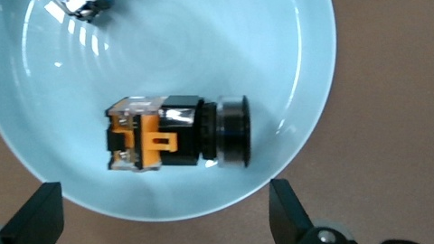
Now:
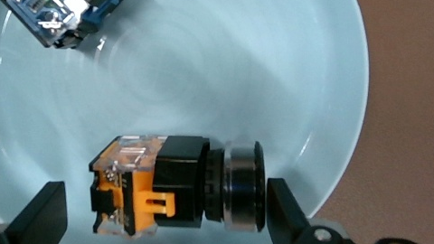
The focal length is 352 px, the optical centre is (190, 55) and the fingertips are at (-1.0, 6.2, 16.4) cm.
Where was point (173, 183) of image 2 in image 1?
[176, 123]
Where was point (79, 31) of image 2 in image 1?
[94, 6]
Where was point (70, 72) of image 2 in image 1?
[85, 43]
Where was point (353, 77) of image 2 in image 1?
[324, 49]
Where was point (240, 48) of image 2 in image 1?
[230, 23]
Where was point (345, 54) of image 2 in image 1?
[317, 28]
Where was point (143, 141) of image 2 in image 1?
[148, 99]
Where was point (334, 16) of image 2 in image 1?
out of view
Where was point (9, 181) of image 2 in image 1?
[34, 137]
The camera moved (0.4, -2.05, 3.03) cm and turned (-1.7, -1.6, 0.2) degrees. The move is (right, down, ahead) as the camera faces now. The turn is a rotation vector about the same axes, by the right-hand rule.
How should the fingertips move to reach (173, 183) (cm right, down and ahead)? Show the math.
Match in image 1: (176, 123)
Lens distortion: small
With the camera's turn undone = (176, 123) rotated by (1.7, 1.6, -0.2) degrees = (186, 112)
Shift in y = 112 - 183 = -71 px
Pixels from centre = 112 - 55 = 57 px
Depth = (focal length × move down - pixels from centre × move ahead) / shift = (352 × (-2.05) - 57 × 3.03) / (-71) = (-721.6 - 172.71) / (-71) = -894.31 / (-71) = 12.6 cm
Right of the camera = (x - centre x) × depth / focal length = (173 - 190) × 12.6 / 352 = -0.6 cm
Down from the camera = (y - centre y) × depth / focal length = (183 - 55) × 12.6 / 352 = 4.6 cm
From the fingertips = (right, down, depth) - fingertips = (-0.6, 4.6, 12.6) - (-1.0, 6.2, 16.4) = (0.4, -1.6, -3.8) cm
Would the fingertips close on that exact spot? no
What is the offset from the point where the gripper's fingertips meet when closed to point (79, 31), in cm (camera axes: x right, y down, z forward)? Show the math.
Match in image 1: (94, 6)
Lens distortion: small
With the camera's turn undone = (94, 6) rotated by (1.7, 1.6, -0.2) degrees = (104, -4)
Shift in y = -4 - 31 = -35 px
Pixels from centre = -4 - 55 = -59 px
Depth = (focal length × move down - pixels from centre × move ahead) / shift = (352 × (-2.05) - (-59) × 3.03) / (-35) = (-721.6 - (-178.77)) / (-35) = -542.83 / (-35) = 15.5 cm
Right of the camera = (x - centre x) × depth / focal length = (79 - 190) × 15.5 / 352 = -4.9 cm
Down from the camera = (y - centre y) × depth / focal length = (31 - 55) × 15.5 / 352 = -1.1 cm
From the fingertips = (right, down, depth) - fingertips = (-4.9, -1.1, 15.5) - (-1.0, 6.2, 16.4) = (-3.9, -7.3, -0.9) cm
Would the fingertips close on that exact spot? no
